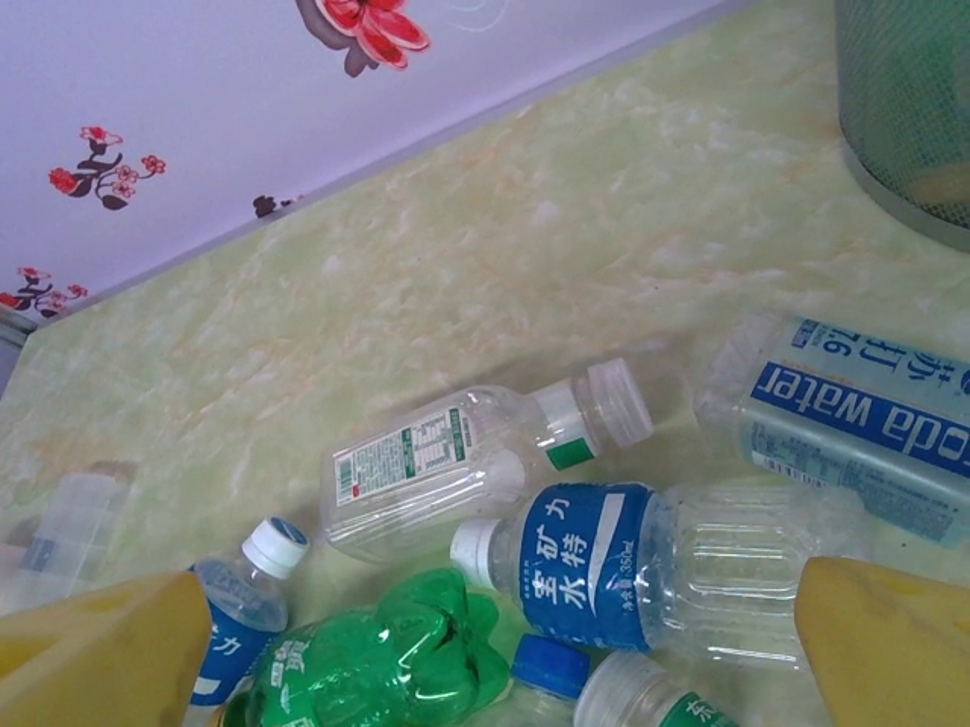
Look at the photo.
Q1. Which way should the gripper move sideways to get away from the blue label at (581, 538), left or right? Return JSON.
A1. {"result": "left"}

Q2. Comparing the green bottle at (409, 659) with the blue-labelled bottle at (240, 582), which one lies farther from the fingertips of the gripper? Return JSON.
A2. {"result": "blue-labelled bottle"}

Q3. When the blue-labelled bottle at (240, 582) is moved to the white-labelled bottle at (476, 450), does it go right or left in the photo? Return JSON.
A3. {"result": "right"}

Q4. In the picture, does the path from the green bottle at (409, 659) to the blue label go down or up? Return JSON.
A4. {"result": "up"}

Q5. With a forward move of 10 cm, do the fingertips end up short of where they'd be level with the white-labelled bottle at (476, 450)? Return JSON.
A5. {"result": true}

Q6. Answer down or up: on screen, which way is the green bottle at (409, 659) from the white-labelled bottle at (476, 450)? Return JSON.
A6. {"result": "down"}

